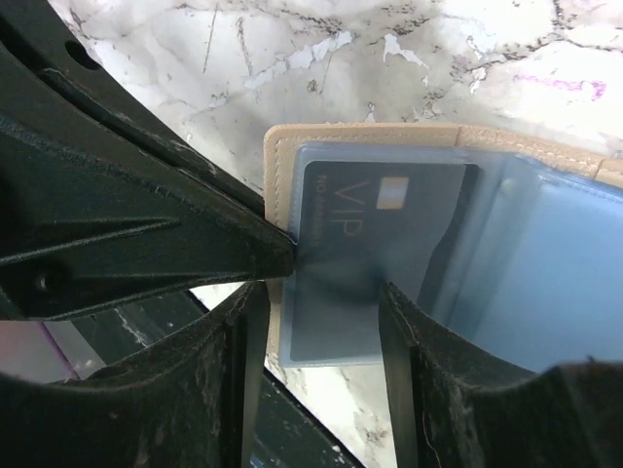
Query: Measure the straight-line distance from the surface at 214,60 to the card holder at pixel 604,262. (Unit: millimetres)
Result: roughly 186 mm
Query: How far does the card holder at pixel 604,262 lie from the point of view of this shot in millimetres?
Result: roughly 120 mm
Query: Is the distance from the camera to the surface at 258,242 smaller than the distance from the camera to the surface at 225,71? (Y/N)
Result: Y
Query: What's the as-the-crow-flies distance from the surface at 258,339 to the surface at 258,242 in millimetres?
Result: roughly 29 mm
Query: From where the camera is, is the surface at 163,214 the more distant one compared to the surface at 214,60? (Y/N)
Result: N
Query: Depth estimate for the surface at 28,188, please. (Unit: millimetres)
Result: roughly 113 mm
